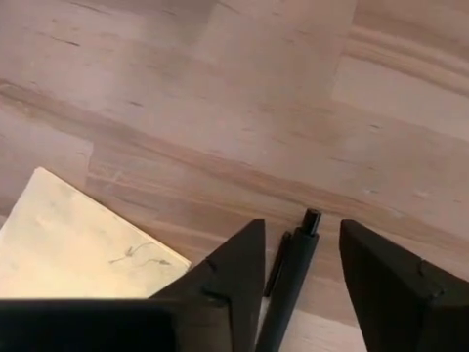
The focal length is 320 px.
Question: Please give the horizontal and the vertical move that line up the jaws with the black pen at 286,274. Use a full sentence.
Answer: To face the black pen at 286,274 head-on, the hand should translate 0.7 centimetres to the left and 2.6 centimetres down.

